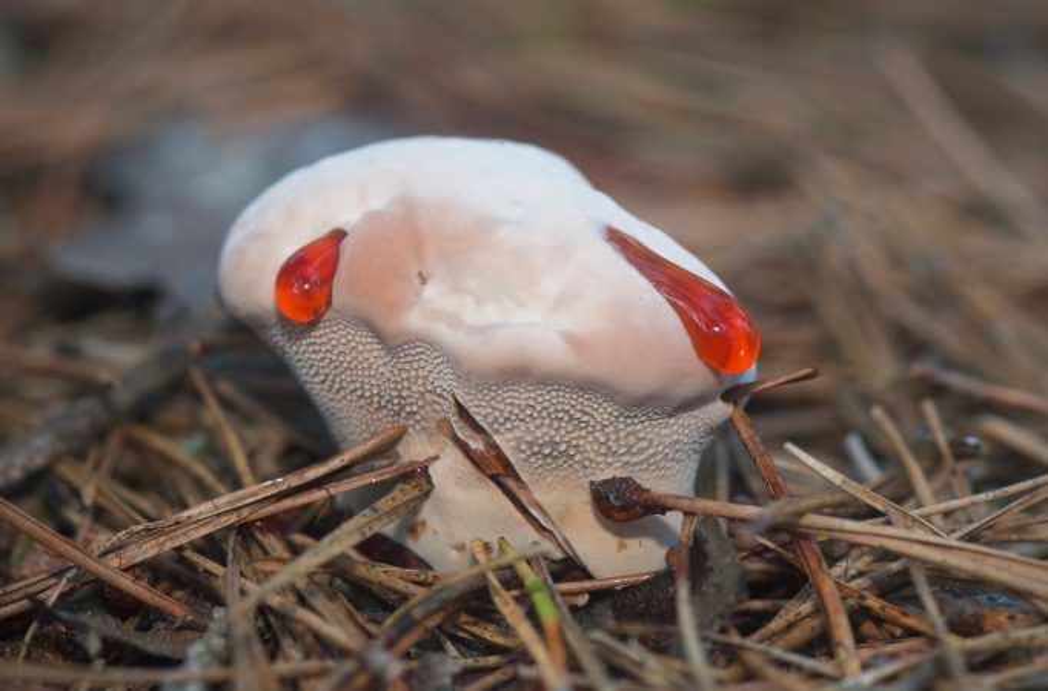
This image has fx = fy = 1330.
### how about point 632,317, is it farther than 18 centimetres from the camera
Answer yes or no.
No.

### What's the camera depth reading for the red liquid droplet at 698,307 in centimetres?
9.8

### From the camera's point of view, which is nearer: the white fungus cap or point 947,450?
white fungus cap

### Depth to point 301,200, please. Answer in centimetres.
10.6

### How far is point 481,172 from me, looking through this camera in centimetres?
10.4

